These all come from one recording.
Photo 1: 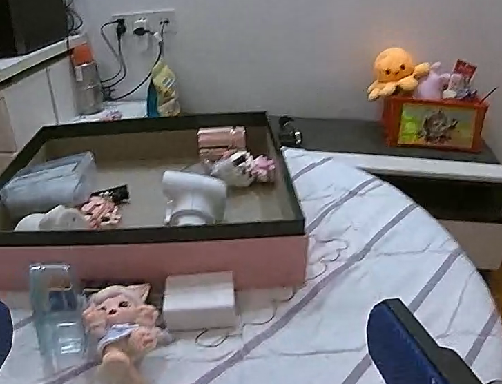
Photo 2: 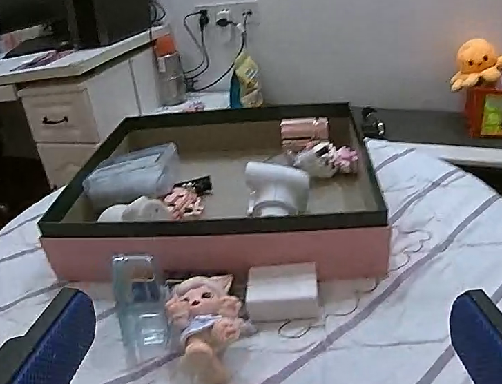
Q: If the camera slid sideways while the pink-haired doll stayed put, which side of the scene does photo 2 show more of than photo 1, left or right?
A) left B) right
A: A)
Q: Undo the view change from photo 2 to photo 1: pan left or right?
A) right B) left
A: B)
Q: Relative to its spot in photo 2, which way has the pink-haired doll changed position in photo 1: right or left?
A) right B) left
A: B)
